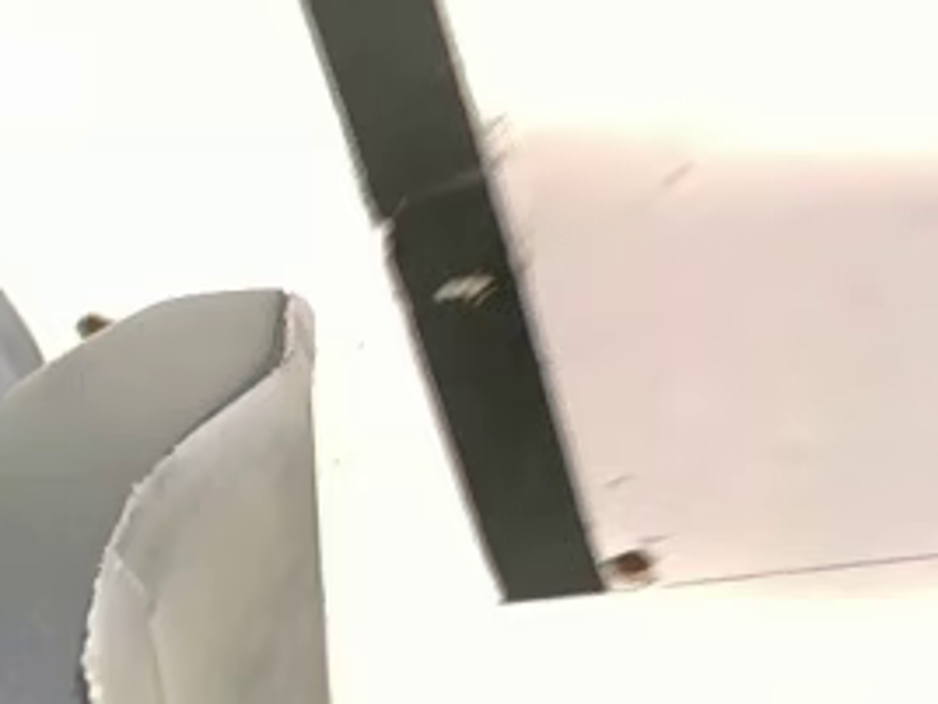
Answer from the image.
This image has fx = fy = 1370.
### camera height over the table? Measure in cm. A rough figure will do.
19cm

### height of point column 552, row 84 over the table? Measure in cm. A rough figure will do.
0cm

